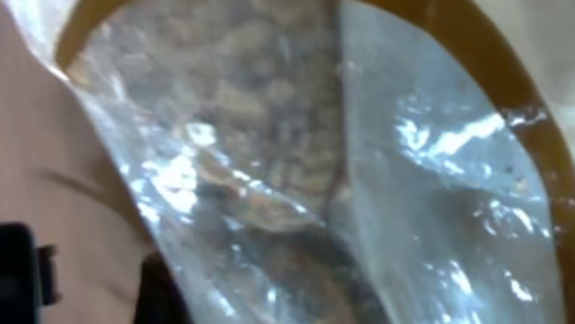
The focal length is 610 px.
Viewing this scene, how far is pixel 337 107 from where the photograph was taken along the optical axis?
0.083 meters

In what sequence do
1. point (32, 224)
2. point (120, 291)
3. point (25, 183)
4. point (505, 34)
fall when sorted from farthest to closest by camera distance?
point (32, 224)
point (25, 183)
point (120, 291)
point (505, 34)

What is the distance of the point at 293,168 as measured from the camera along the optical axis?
3.50 inches

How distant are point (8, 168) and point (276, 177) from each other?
0.819 ft

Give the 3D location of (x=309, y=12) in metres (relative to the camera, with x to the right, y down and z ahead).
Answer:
(0.003, -0.020, 0.078)

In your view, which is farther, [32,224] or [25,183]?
[32,224]

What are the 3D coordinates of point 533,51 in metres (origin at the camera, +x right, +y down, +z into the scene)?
(0.030, -0.013, 0.069)

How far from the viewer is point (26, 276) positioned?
0.216 metres

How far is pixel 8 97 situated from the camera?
252mm

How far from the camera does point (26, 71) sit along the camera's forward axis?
0.223m

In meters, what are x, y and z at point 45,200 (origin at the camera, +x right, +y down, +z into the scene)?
(-0.105, 0.016, 0.287)

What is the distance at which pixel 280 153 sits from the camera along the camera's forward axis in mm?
88

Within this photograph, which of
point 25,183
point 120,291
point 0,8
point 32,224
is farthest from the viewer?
point 32,224

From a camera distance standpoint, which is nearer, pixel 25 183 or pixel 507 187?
pixel 507 187

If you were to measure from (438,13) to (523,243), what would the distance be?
0.033m

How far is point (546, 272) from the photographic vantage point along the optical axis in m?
0.079

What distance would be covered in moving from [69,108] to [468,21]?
16.8 centimetres

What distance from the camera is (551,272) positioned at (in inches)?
3.12

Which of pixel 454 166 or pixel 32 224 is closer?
pixel 454 166

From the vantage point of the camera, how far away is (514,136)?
7.4 centimetres

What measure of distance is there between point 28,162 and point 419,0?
241 mm

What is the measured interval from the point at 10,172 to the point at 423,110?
269mm
